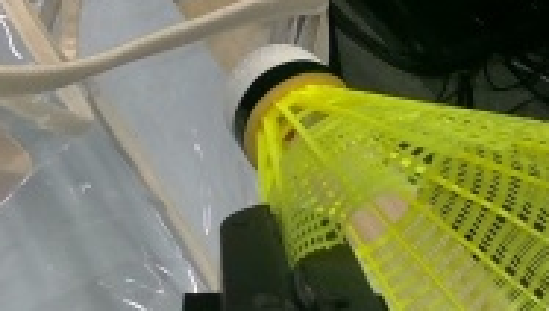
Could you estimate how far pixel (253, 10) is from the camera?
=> It's about 7.7 in away.
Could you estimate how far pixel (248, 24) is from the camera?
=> It's about 7.8 in away.
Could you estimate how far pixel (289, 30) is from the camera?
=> It's about 8.7 in away.
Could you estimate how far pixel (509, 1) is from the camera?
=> It's about 65.4 in away.
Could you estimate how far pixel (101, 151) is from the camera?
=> It's about 15.9 in away.
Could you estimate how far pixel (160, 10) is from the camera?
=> It's about 20.1 in away.
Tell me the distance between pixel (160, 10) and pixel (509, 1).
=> Around 53.2 in, point to point.
